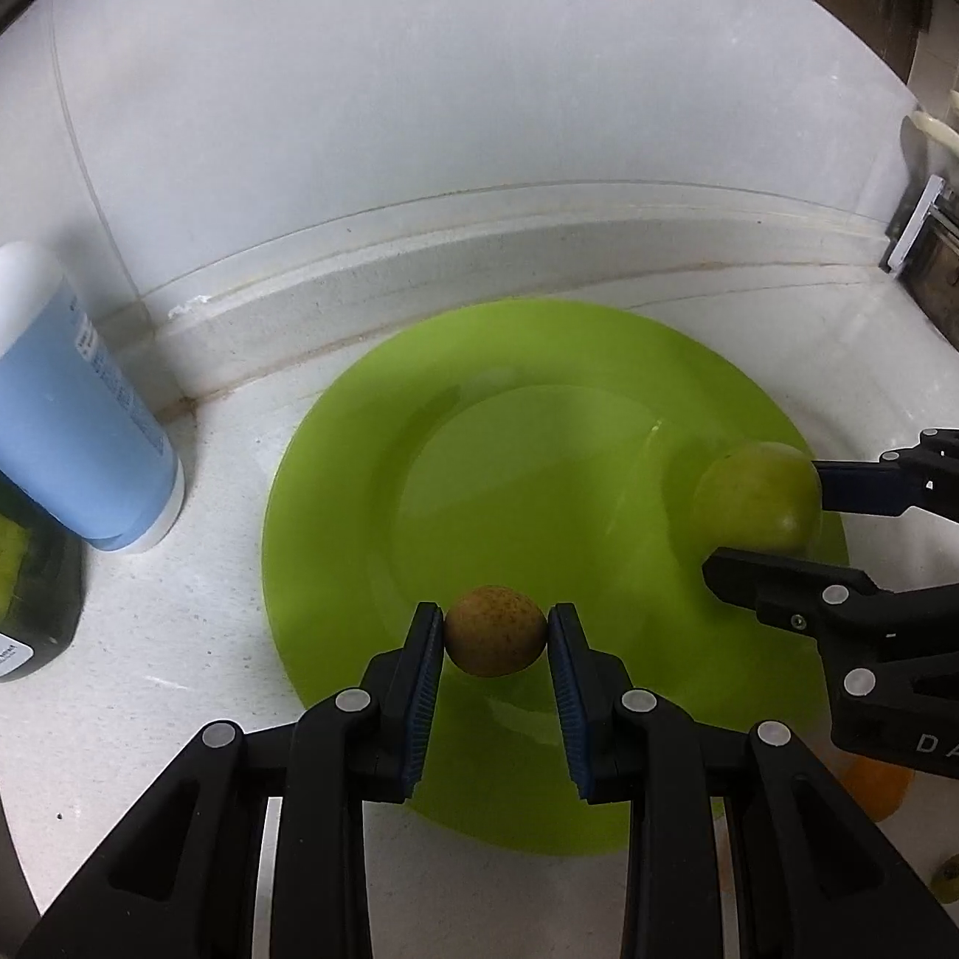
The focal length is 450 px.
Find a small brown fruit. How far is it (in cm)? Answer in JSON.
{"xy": [493, 634], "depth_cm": 10.7}
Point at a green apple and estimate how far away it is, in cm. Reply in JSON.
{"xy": [756, 497], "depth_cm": 12.1}
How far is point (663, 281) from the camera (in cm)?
25.4
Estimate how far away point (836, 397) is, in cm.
21.7
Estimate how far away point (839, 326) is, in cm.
26.0
